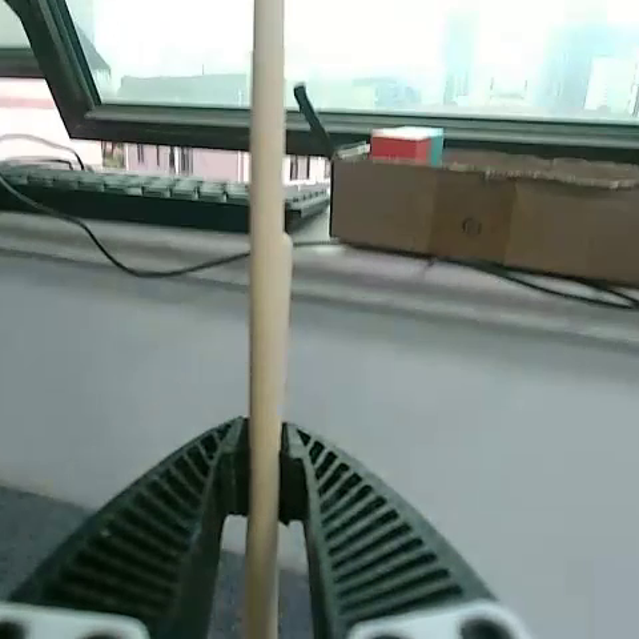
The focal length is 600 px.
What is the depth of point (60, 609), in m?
0.074
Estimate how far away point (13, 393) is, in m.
0.529
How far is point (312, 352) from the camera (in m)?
0.411
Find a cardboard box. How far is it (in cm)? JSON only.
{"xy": [501, 220], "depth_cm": 31.3}
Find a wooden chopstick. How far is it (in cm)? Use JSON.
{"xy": [264, 200], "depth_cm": 10.8}
